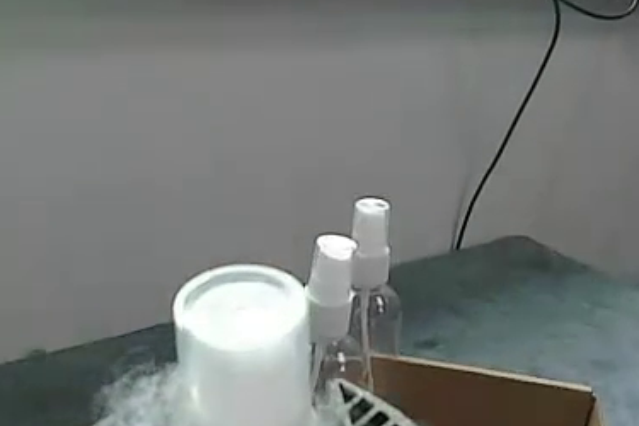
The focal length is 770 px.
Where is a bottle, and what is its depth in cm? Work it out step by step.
Location: (379, 312)
Endpoints: (375, 198), (375, 353)
Span in the image = 353 - 198 = 155 px
Actual span ≈ 8.5 cm
Depth = focal length × actual span / span in the image = 770 × 8.5 / 155 = 42.2 cm
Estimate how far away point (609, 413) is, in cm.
47.5
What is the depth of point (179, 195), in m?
0.553
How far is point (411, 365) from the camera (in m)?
0.445
